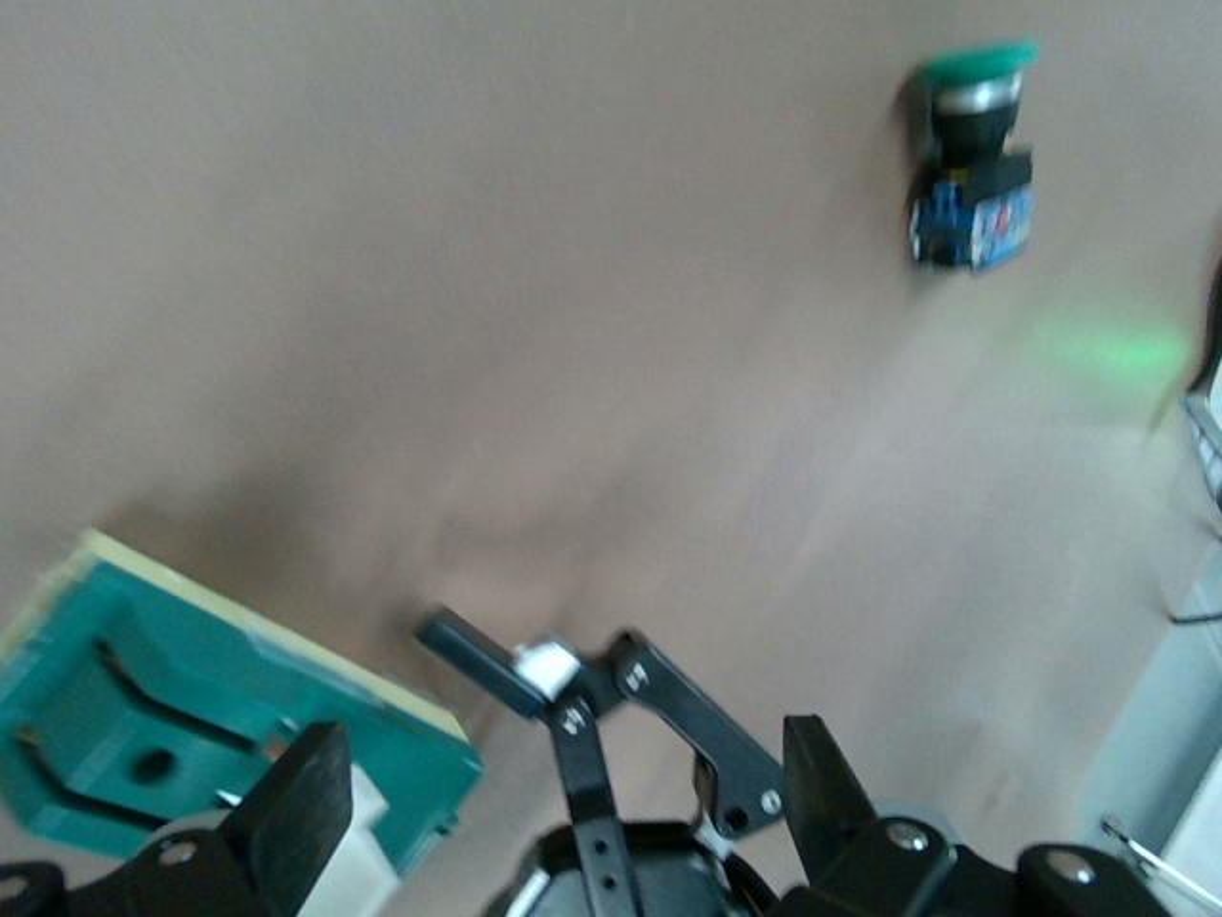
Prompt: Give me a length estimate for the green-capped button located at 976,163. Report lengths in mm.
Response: Looks like 77 mm.

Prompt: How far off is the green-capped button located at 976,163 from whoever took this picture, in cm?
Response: It's roughly 26.8 cm from the lens.

